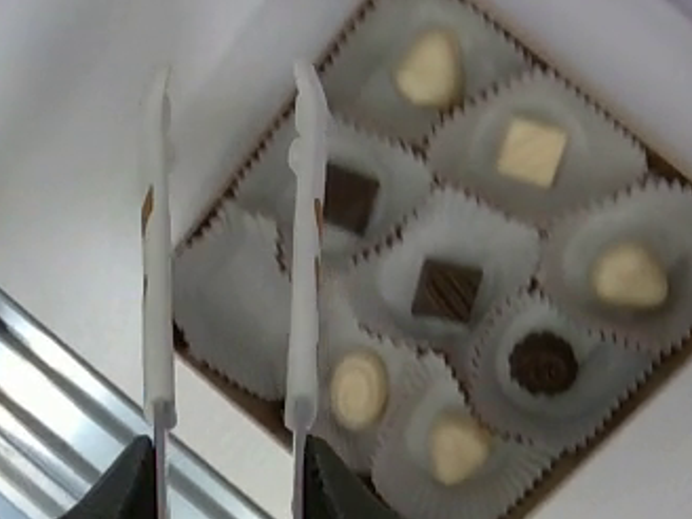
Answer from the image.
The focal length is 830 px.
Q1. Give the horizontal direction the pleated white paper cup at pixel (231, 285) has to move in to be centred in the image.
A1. Right

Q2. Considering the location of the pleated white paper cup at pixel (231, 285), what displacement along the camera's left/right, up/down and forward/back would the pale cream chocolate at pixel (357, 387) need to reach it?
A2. Left: 5.7 cm, up: 4.7 cm, forward: 2.0 cm

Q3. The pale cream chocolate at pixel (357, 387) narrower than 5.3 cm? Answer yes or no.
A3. Yes

